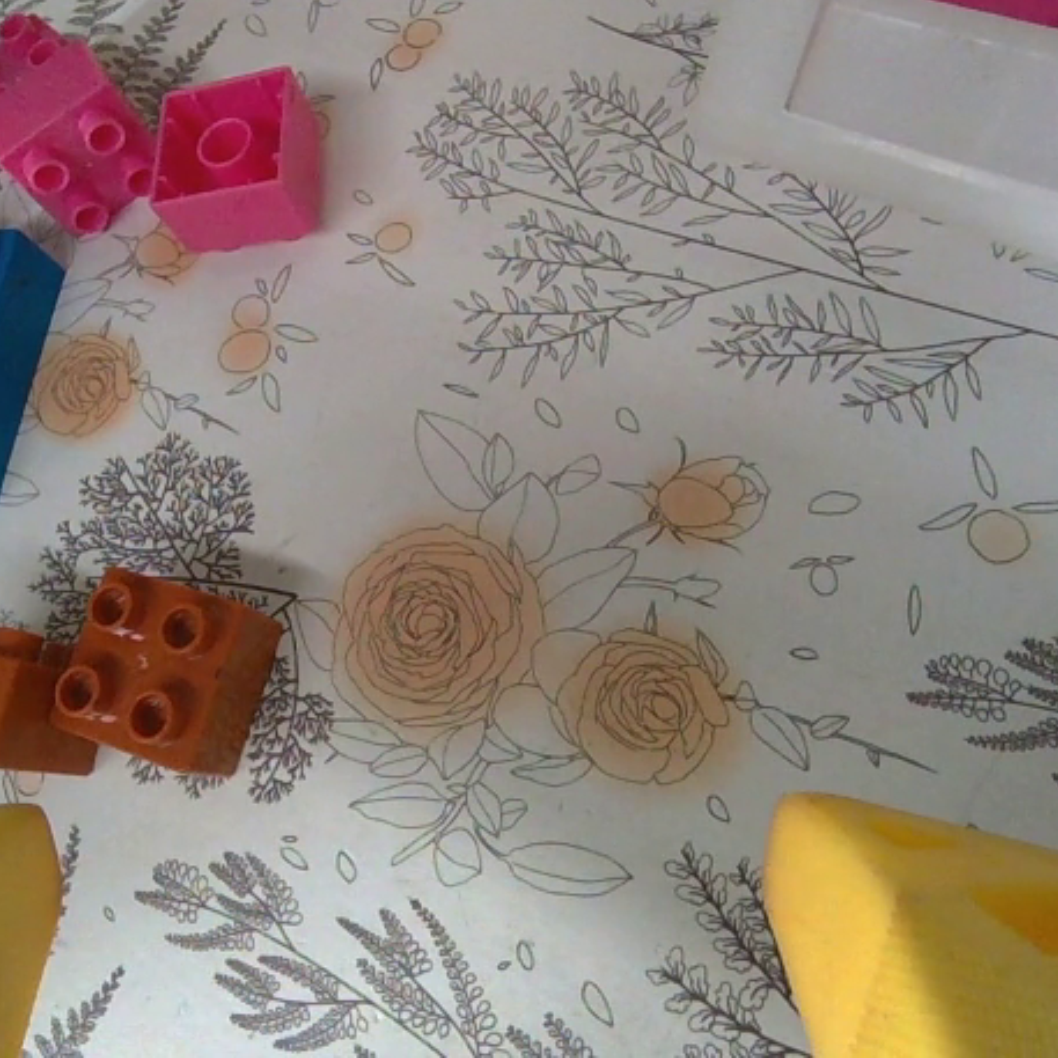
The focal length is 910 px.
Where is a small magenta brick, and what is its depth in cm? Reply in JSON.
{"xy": [61, 130], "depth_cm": 20.5}
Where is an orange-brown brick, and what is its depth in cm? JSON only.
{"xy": [165, 677], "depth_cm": 16.4}
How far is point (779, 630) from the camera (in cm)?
15.5
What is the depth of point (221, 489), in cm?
19.6
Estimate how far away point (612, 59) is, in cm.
20.3
